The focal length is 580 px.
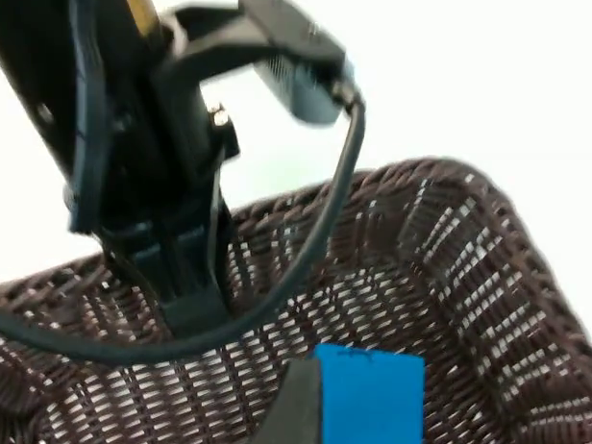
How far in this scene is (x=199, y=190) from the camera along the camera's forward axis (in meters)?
0.251

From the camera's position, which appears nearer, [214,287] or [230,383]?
[214,287]

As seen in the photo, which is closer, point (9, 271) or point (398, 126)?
point (9, 271)

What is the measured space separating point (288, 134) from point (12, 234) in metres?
0.234

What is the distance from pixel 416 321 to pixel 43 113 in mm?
273

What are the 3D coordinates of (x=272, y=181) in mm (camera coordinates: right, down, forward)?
(-20, -34, 488)

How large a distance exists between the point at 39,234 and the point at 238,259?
0.657ft

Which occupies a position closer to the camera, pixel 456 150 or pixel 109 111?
pixel 109 111

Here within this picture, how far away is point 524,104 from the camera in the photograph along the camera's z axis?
547 mm

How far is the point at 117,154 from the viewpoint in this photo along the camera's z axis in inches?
8.77

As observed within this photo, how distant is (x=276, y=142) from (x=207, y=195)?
10.29 inches

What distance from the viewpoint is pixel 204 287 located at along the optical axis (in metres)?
0.273

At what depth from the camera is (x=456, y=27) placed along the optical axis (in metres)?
0.589

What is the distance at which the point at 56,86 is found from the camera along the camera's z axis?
201 mm

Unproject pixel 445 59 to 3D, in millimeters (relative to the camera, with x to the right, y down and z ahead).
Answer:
(143, -156, 567)

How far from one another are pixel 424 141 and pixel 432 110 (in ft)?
0.123

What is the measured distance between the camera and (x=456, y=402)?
0.371 m

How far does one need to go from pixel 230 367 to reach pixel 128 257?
0.486 ft

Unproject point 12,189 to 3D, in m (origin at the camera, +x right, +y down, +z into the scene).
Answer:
(-0.222, -0.025, 0.466)

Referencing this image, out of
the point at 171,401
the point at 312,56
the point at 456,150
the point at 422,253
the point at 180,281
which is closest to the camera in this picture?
the point at 312,56

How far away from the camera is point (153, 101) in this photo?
0.219m

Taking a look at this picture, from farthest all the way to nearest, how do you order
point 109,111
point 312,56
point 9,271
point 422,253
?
1. point 9,271
2. point 422,253
3. point 312,56
4. point 109,111

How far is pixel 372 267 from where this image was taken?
401mm
